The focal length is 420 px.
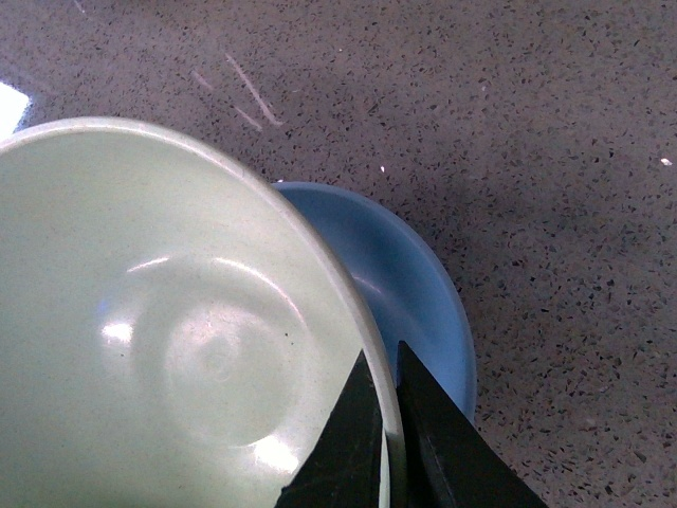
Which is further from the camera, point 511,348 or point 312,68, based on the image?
point 312,68

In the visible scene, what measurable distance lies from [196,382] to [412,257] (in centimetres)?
8.2

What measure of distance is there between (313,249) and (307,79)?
0.190 meters

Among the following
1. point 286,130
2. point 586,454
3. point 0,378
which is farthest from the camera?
point 286,130

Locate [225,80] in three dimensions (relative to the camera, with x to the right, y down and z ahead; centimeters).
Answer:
(-6.8, -10.8, 25.3)

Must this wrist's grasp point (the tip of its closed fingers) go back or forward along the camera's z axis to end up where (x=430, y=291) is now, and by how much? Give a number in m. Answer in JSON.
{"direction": "forward", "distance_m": 0.042}

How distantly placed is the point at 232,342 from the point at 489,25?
195mm

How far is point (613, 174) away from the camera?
0.179 metres

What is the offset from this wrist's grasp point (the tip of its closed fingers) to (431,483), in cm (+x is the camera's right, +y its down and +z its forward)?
(0.6, 1.2, -3.6)

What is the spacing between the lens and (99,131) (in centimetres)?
8.5

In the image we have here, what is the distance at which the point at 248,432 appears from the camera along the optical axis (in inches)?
5.19

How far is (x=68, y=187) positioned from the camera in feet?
0.353

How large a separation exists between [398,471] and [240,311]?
0.239 ft

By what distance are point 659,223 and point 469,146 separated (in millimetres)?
85

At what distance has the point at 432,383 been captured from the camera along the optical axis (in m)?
0.083

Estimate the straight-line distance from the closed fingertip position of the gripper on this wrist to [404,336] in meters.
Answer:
0.067

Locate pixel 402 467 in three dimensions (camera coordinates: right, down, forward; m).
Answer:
(0.011, 0.037, 0.074)

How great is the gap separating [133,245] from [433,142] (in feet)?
0.471

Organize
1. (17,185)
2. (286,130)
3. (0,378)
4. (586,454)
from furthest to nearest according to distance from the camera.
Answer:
1. (286,130)
2. (586,454)
3. (0,378)
4. (17,185)

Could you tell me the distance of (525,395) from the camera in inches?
6.81

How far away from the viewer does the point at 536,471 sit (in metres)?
0.167

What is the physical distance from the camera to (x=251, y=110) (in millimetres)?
244

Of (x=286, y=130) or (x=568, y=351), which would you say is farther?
(x=286, y=130)

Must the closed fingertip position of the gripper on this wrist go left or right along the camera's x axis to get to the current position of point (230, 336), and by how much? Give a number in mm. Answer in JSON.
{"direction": "left", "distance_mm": 42}

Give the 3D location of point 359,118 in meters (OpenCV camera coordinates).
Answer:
(0.011, -0.074, 0.221)

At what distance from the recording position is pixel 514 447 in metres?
0.171
